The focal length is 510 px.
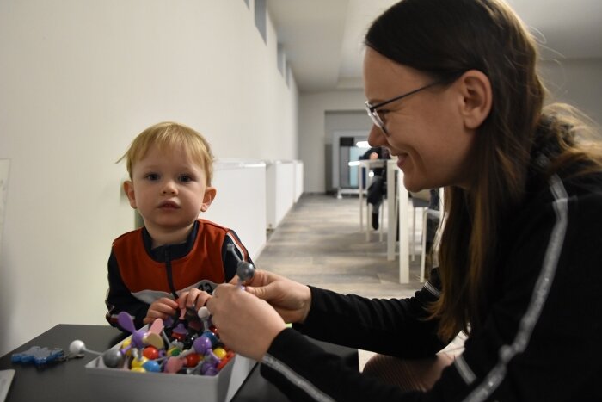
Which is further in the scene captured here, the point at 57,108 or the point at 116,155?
the point at 116,155

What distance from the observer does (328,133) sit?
495 inches

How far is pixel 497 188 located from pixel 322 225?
569 cm

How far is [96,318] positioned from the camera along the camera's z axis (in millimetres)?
1320

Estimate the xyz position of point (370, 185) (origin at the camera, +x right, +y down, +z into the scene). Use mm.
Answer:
(685, -153, 5097)

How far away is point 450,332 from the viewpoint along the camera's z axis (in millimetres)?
896

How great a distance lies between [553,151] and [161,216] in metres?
0.80

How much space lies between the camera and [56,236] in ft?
3.63

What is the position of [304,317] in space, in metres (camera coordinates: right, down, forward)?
(0.01, 0.21, 0.92)

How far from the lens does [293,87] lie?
32.9ft

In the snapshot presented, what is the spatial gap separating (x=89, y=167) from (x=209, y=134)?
4.08 feet

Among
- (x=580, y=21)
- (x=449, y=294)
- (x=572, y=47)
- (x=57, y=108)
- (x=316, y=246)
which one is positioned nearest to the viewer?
(x=449, y=294)

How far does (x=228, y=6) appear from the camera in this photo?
9.86 feet

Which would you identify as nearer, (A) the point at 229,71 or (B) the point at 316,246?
(A) the point at 229,71

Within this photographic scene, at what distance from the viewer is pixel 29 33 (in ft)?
3.25

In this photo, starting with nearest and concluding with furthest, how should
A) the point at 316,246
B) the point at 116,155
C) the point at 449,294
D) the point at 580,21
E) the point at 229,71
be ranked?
the point at 449,294 → the point at 116,155 → the point at 229,71 → the point at 316,246 → the point at 580,21

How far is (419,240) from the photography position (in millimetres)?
5046

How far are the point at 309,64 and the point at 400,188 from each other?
5761 millimetres

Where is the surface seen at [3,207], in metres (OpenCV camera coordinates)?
(-0.43, 0.01, 0.73)

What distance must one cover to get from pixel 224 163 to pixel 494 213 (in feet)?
6.24

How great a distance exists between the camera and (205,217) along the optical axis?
6.79 ft

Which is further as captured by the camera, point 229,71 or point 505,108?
point 229,71

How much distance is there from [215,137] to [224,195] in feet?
1.31
